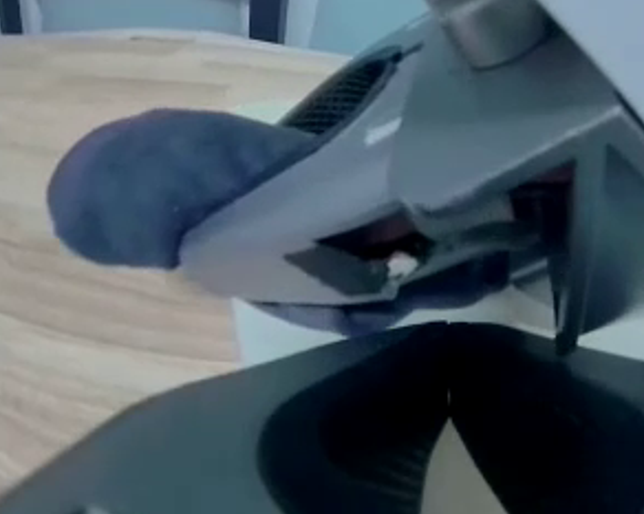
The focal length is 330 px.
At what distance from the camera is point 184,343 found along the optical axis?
7.18 inches

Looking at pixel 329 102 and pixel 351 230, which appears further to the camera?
pixel 329 102

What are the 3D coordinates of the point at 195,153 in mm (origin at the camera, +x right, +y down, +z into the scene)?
(-47, -35, 122)

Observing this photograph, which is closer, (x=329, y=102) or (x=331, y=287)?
(x=331, y=287)

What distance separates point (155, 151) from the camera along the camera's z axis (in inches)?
4.87

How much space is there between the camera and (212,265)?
0.396 ft

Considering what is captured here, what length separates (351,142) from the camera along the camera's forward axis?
0.252ft

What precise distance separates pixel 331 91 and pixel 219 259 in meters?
0.073

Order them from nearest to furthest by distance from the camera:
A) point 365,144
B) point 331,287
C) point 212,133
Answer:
1. point 365,144
2. point 331,287
3. point 212,133

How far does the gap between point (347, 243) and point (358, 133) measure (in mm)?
27

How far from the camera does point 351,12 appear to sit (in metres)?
0.732

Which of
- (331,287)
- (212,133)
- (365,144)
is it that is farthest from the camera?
(212,133)

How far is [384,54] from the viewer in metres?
0.101

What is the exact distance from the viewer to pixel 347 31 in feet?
2.542

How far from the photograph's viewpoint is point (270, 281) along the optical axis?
0.358 feet

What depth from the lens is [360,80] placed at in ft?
0.368

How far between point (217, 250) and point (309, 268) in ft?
0.124

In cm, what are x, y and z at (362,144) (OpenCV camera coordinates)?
(0.8, -2.5, 7.2)

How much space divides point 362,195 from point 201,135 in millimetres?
82

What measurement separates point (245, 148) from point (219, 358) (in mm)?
107

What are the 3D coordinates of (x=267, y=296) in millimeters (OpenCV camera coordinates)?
(-18, 13, 122)

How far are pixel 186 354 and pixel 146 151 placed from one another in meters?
0.101
